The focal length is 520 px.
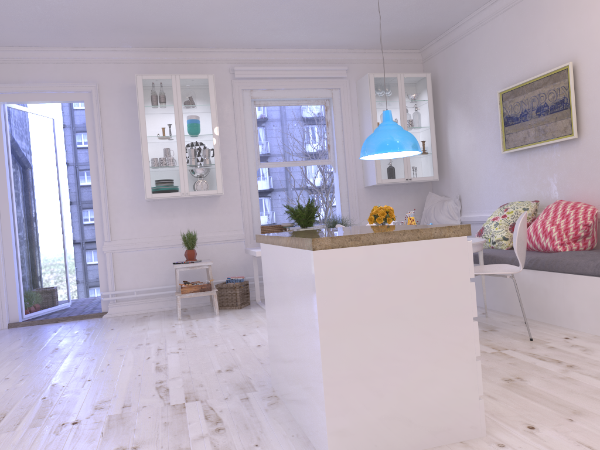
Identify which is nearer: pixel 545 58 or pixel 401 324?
pixel 401 324

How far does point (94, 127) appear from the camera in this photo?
5735 millimetres

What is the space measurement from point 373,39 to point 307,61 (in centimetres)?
82

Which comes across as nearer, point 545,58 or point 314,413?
point 314,413

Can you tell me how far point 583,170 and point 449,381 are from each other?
310 cm

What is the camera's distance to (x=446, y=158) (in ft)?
20.9

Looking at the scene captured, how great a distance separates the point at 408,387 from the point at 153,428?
122 cm

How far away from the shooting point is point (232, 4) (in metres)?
4.81

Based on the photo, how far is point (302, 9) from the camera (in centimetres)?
505

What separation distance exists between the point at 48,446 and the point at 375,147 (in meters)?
3.25

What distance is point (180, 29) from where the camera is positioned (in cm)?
529

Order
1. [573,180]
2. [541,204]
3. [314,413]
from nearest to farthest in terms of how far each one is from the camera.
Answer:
[314,413], [573,180], [541,204]

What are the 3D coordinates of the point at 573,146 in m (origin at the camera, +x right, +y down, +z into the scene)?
(2.32, -0.66, 4.41)

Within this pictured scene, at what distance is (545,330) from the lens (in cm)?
361

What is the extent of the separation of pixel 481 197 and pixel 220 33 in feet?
11.0

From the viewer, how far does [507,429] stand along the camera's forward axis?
2106 mm

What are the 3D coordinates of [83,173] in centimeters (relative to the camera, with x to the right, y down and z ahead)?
(-366, -87, 878)

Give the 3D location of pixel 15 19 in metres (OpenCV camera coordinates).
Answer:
(-2.60, -1.88, 4.74)

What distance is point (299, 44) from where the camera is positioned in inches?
238

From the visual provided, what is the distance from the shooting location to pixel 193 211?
5.96 meters

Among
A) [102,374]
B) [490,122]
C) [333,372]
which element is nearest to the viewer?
[333,372]

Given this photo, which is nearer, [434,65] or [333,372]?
[333,372]

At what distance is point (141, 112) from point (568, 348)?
14.6ft
